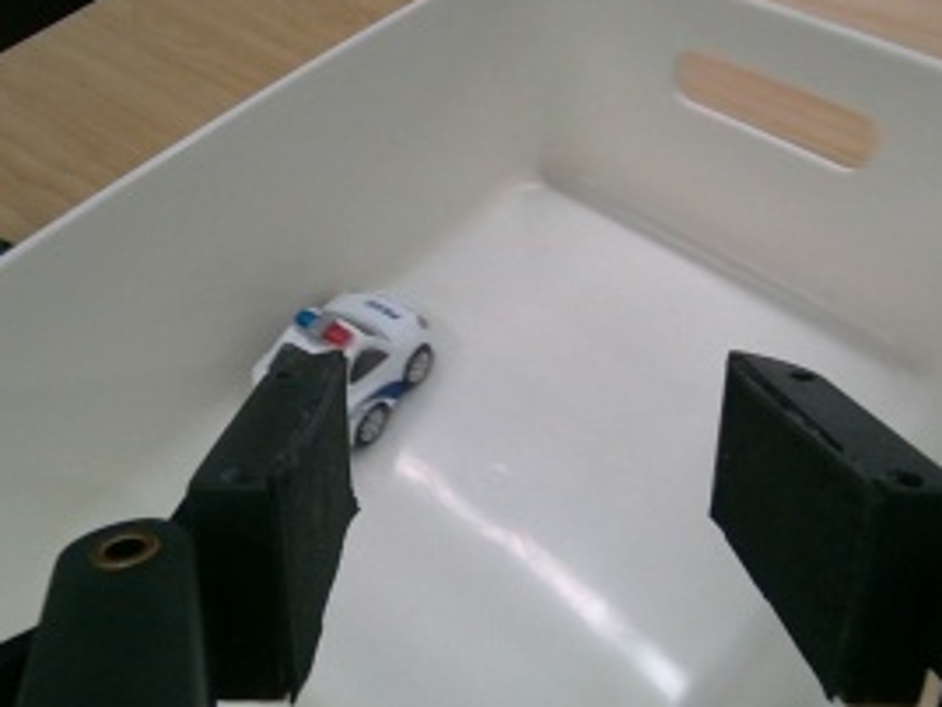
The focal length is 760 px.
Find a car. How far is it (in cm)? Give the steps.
Position in the image: (362, 323)
Opposite edges: (297, 315), (401, 398)
Span in pixels = √((401 − 297)² + (398 − 315)²) = 133 px
Physical span ≈ 4.6 cm
Distance from the camera = focal length × physical span / span in pixels = 760 × 4.6 / 133 = 26.3 cm
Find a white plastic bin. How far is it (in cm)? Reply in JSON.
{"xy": [488, 166], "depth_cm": 30.0}
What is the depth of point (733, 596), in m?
0.217
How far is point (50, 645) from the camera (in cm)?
5.5
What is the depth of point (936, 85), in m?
0.203
